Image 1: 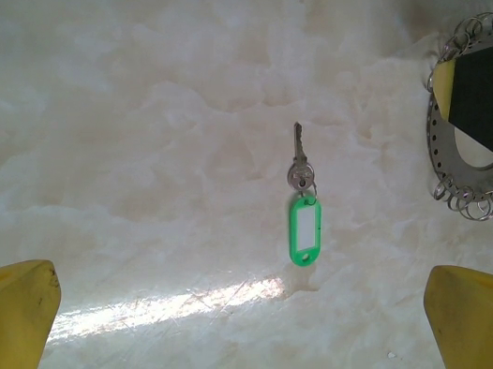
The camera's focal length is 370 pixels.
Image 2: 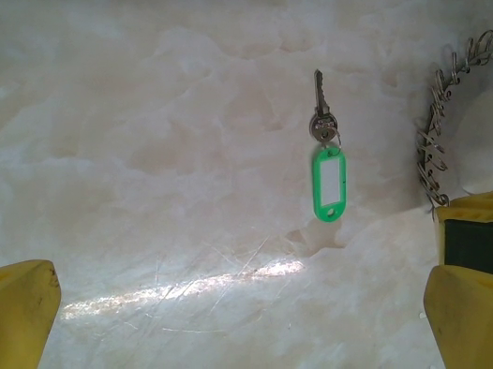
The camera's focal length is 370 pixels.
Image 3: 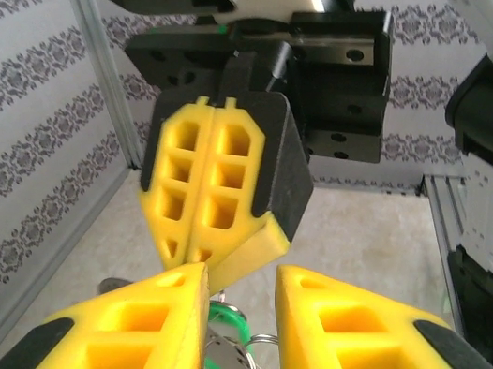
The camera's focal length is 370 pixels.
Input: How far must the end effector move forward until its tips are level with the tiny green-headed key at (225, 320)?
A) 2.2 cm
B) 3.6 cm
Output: A
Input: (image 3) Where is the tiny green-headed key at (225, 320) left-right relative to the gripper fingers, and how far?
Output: left by 0.6 cm
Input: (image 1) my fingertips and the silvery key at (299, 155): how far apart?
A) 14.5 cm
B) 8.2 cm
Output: A
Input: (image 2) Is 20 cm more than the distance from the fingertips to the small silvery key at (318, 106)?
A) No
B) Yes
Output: B
